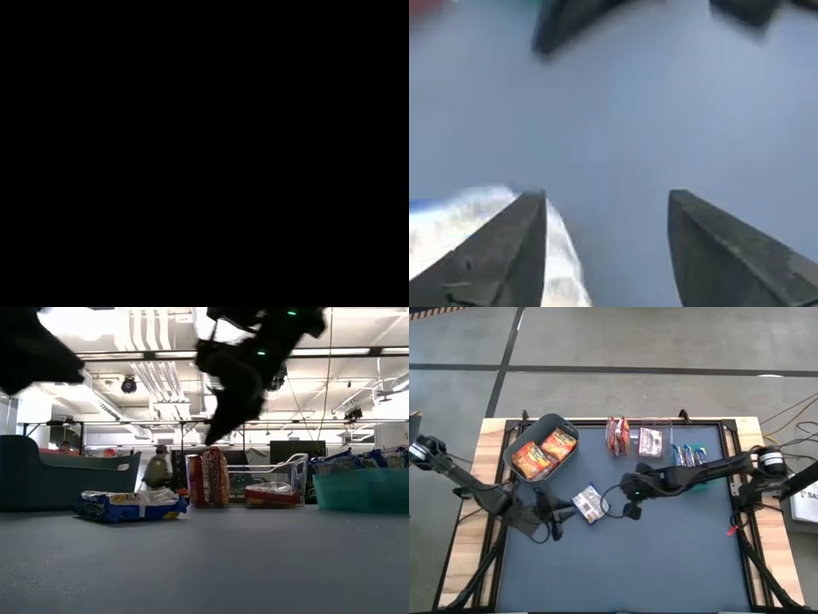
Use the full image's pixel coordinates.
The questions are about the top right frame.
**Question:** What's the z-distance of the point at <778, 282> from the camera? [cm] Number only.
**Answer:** 7

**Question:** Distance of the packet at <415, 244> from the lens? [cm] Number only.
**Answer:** 24

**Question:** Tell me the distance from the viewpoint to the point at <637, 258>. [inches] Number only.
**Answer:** 12

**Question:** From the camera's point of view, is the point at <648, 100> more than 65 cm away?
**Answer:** no

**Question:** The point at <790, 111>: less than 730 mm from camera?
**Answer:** yes

